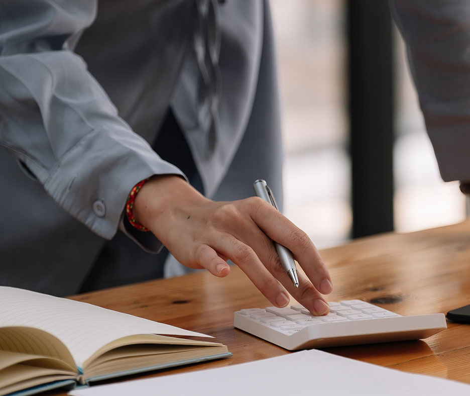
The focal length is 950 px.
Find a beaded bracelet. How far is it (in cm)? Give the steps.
Position in the image: (131, 204)
Edges: (134, 226), (135, 184)
Span in the image = √((135 - 134)² + (226 - 184)²) = 42 px
Physical span ≈ 3.9 cm
Distance from the camera = focal length · physical span / span in the image = 950 · 3.9 / 42 = 88.2 cm
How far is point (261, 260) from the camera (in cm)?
78.7
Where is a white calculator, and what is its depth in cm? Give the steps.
Position in the image: (335, 325)
Edges: (234, 323), (446, 325)
Span in the image = √((446 - 234)² + (325 - 323)²) = 212 px
Physical span ≈ 15.3 cm
Distance from the camera = focal length · physical span / span in the image = 950 · 15.3 / 212 = 68.6 cm
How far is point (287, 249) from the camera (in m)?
0.776
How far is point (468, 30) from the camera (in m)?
1.138
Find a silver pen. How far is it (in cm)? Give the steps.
Position in the image: (279, 248)
Edges: (259, 179), (296, 286)
Span in the image = √((296 - 259)² + (286 - 179)²) = 113 px
Physical span ≈ 9.3 cm
Distance from the camera = focal length · physical span / span in the image = 950 · 9.3 / 113 = 78.2 cm
